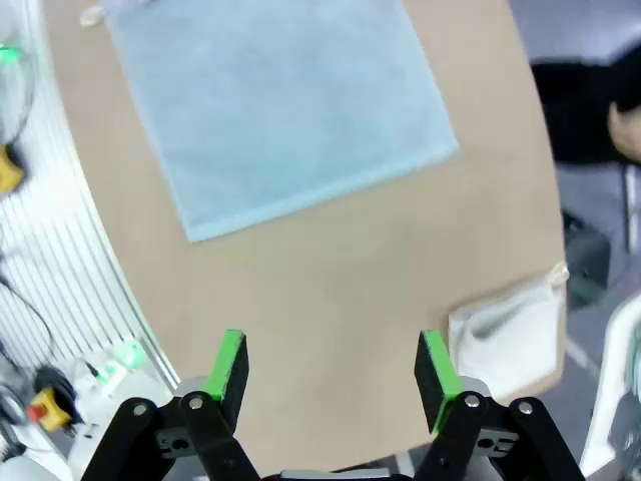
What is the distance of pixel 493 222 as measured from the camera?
439 millimetres

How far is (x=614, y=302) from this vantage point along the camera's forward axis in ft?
5.139

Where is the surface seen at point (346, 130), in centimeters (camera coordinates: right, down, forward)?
(2.7, -13.2, 39.4)

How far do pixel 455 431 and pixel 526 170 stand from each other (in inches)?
17.37

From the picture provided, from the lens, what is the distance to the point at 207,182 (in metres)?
0.400

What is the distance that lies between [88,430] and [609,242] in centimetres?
150.1

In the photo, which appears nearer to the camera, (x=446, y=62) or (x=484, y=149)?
(x=446, y=62)

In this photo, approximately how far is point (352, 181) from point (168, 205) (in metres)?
0.218

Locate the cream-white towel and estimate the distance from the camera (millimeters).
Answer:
(506, 336), 461 millimeters

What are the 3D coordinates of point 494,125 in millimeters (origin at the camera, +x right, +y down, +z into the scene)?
(217, -154, 404)

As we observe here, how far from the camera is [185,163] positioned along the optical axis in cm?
39.2

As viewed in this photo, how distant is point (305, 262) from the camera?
17.11 inches

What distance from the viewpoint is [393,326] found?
46.8cm

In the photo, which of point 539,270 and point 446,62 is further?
point 539,270

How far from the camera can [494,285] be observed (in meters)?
0.464

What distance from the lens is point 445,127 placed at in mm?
400

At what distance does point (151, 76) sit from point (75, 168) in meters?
0.275

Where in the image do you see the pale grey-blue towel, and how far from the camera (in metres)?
(279, 99), 0.380 metres

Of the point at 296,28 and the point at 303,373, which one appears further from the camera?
the point at 303,373
